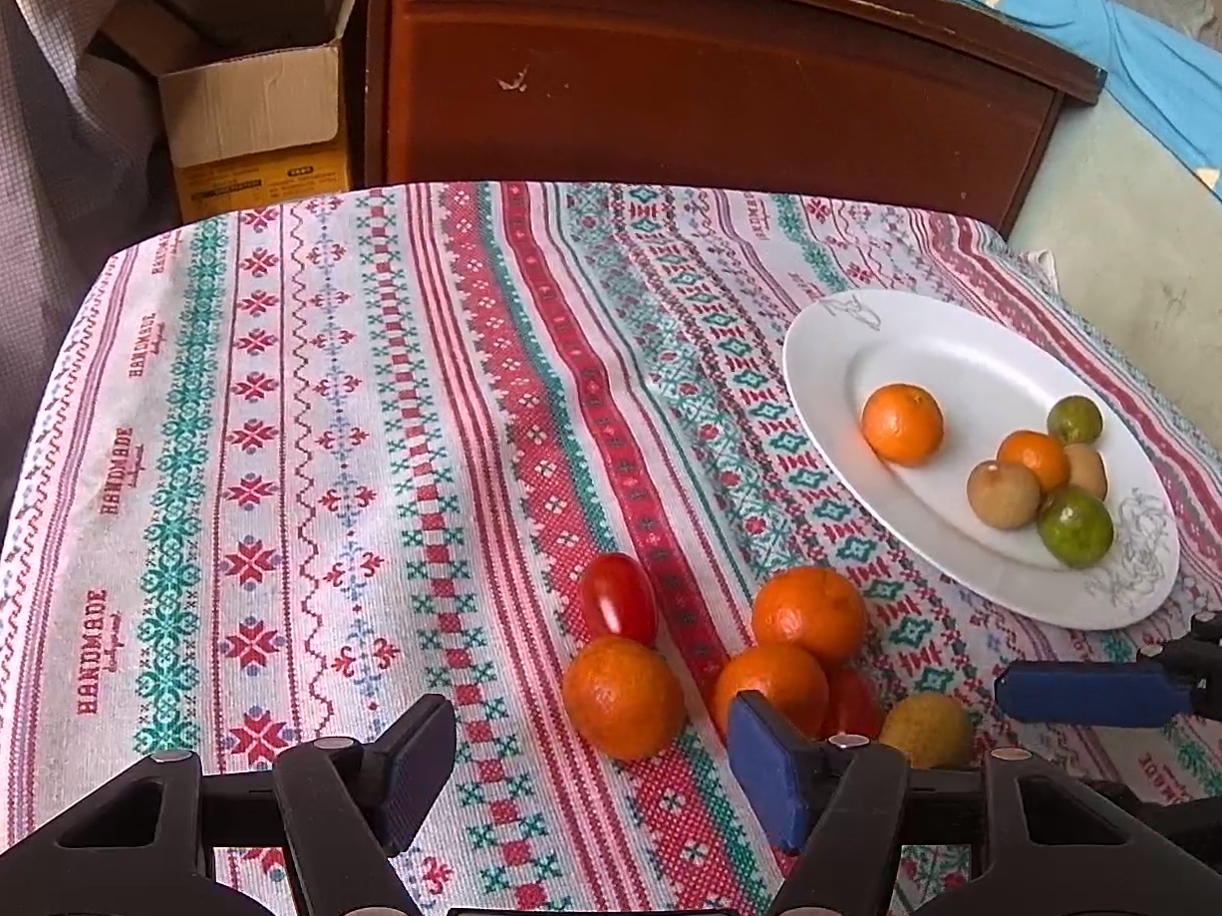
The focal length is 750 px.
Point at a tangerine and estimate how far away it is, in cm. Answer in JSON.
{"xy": [619, 689], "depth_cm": 16.8}
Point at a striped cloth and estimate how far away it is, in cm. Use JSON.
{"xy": [336, 447], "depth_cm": 24.0}
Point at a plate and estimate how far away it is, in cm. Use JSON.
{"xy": [856, 343], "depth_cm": 31.6}
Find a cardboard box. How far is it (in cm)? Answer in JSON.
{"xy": [258, 132], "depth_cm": 40.5}
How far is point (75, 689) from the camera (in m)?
0.16
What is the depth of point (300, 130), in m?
0.41
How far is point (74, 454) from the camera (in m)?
0.22
